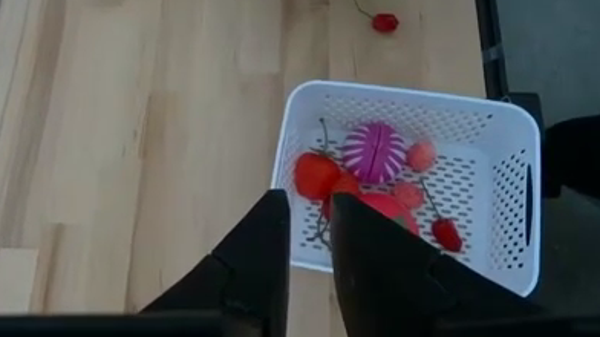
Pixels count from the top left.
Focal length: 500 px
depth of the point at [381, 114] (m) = 0.438
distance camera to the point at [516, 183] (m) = 0.416
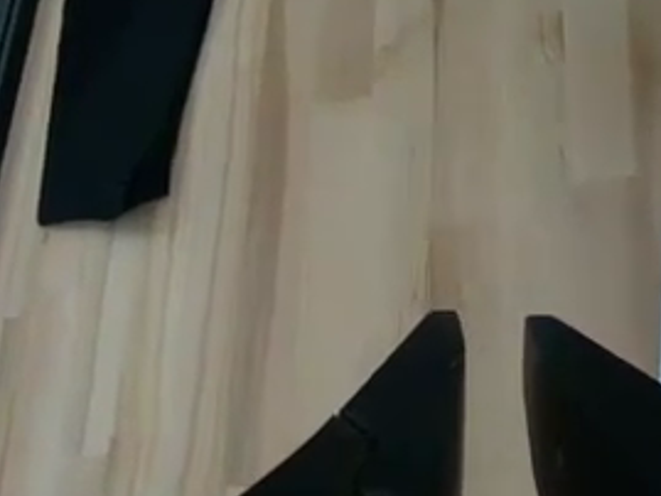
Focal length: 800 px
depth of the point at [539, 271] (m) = 0.480
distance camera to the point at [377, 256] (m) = 0.532
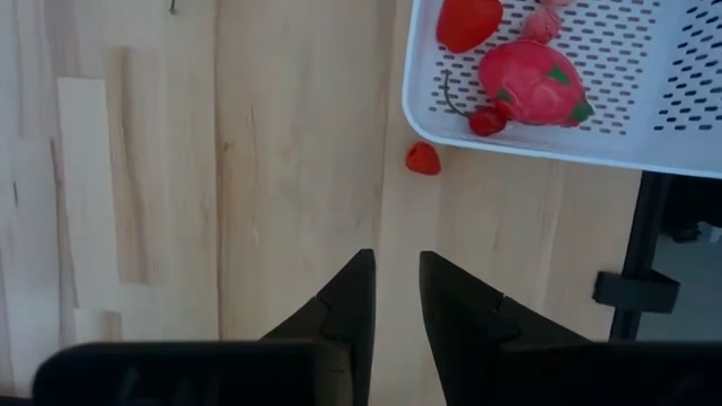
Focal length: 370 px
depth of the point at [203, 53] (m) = 0.286
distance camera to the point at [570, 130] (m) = 0.274
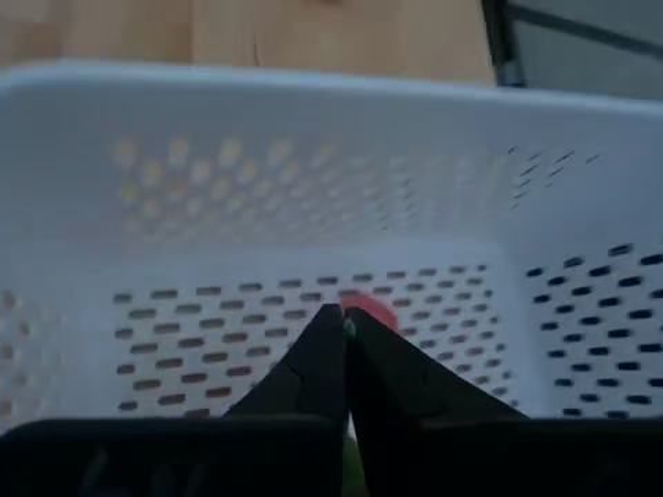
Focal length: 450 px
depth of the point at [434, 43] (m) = 0.230
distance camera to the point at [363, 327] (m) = 0.092
